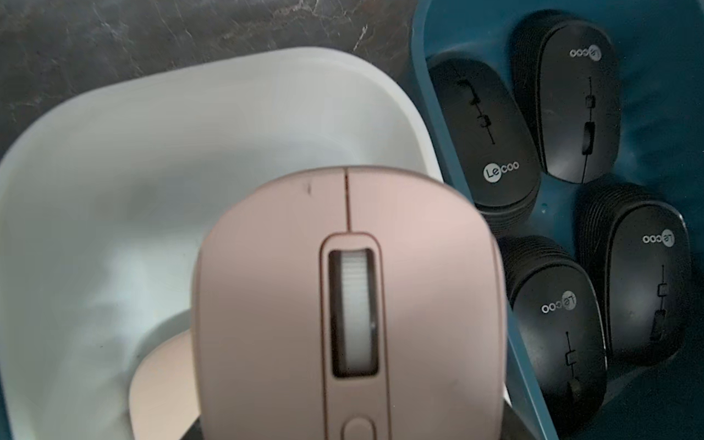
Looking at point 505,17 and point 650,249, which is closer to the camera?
point 650,249

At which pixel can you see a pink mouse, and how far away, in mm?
[347, 331], 60 mm

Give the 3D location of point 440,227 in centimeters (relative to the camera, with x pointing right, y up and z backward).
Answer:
(1.5, -0.1, -6.3)

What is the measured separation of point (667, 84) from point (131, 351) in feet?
1.003

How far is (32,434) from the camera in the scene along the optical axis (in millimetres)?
125

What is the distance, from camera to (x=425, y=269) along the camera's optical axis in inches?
2.44

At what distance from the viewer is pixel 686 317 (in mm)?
213

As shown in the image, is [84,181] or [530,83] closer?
[84,181]

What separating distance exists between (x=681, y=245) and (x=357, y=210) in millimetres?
234

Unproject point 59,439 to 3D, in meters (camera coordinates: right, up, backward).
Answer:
(-0.102, -0.072, -0.135)

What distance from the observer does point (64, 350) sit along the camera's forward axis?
153 mm

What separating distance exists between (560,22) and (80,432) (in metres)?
0.295

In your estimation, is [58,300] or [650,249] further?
[650,249]

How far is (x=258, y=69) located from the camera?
0.144 meters

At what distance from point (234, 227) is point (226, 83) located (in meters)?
0.104

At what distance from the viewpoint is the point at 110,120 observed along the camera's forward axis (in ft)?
0.458

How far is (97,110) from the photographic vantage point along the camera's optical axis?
0.133 m

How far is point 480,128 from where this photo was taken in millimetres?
189
